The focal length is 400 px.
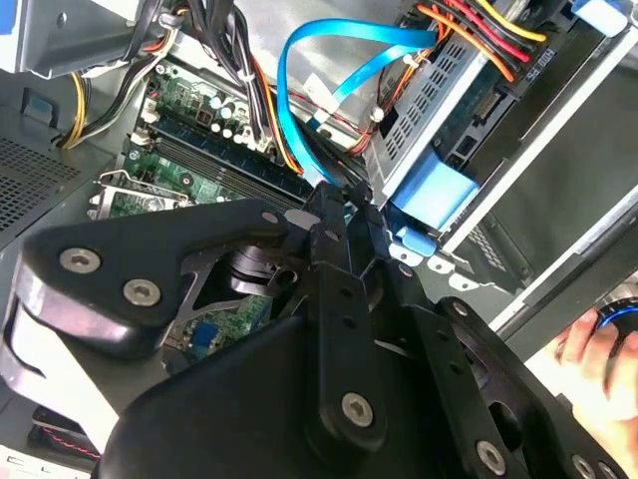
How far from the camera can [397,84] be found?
8.83 inches

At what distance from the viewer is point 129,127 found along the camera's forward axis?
0.31m

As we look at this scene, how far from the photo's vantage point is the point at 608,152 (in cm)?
19.9

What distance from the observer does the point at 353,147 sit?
0.829ft

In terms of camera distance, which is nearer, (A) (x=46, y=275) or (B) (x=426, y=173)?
(A) (x=46, y=275)

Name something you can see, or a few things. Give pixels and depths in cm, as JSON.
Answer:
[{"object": "blue bracket", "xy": [433, 190], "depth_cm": 16.6}, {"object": "disk", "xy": [478, 120], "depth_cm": 15.5}]

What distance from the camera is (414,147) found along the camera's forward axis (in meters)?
0.17

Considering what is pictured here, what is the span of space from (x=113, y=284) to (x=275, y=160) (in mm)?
234

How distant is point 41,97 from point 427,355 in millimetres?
340

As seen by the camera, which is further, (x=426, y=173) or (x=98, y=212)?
(x=98, y=212)

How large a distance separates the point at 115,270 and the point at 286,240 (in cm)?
5.3

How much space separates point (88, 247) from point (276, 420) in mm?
45

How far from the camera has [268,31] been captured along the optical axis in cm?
27.6

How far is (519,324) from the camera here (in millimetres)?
185

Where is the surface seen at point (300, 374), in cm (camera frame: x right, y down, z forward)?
(-0.3, 2.5, 7.3)

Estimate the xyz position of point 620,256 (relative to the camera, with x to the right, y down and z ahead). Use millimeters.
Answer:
(126, 8, 162)

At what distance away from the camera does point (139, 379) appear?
0.07 m
